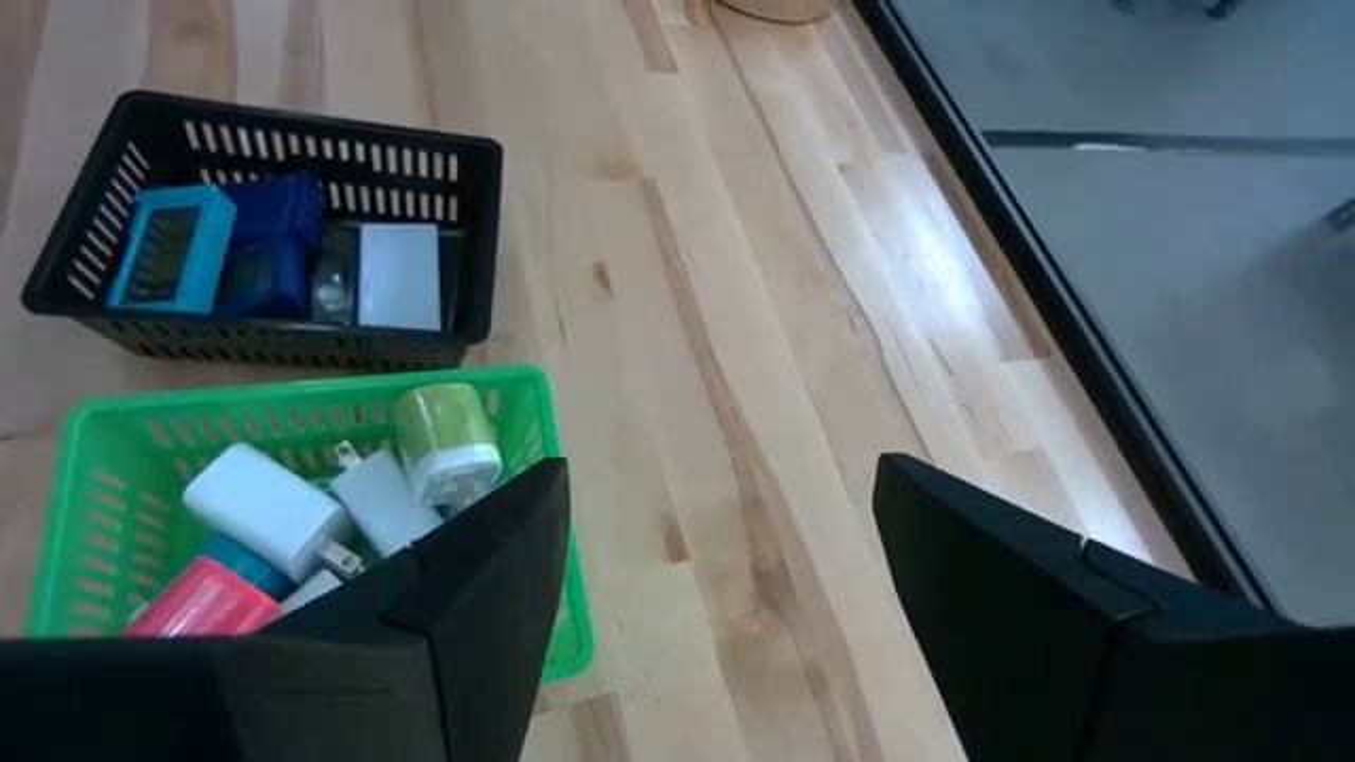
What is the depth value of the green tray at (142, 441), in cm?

About 23.4 cm

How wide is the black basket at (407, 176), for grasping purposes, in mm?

About 111 mm

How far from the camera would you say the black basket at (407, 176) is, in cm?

About 33.0 cm

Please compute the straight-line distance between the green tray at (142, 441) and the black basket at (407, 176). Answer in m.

About 0.162 m

